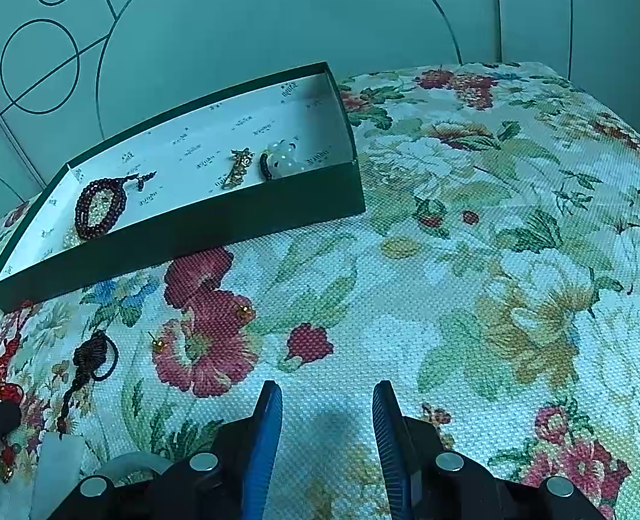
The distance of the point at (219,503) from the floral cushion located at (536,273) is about 16.6 cm.
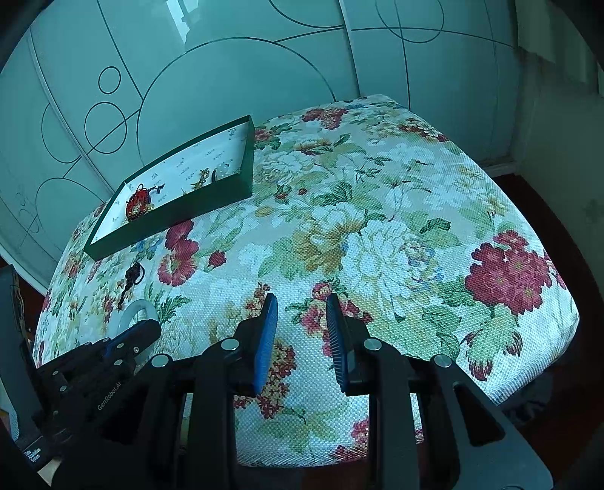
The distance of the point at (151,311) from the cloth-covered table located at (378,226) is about 23.2 cm.
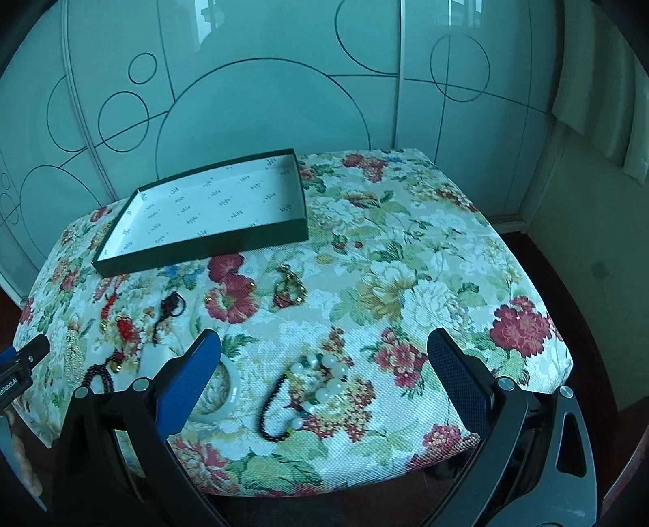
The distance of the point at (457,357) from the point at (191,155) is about 58.1 cm.
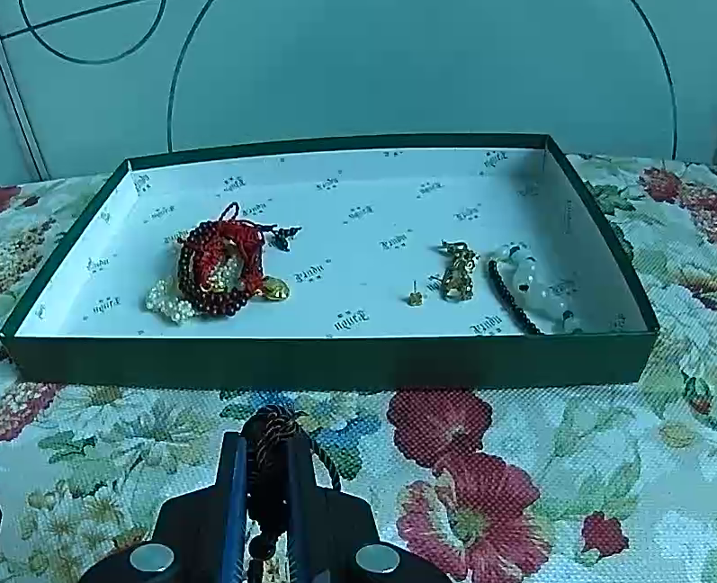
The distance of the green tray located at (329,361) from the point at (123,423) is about 10.8 cm.
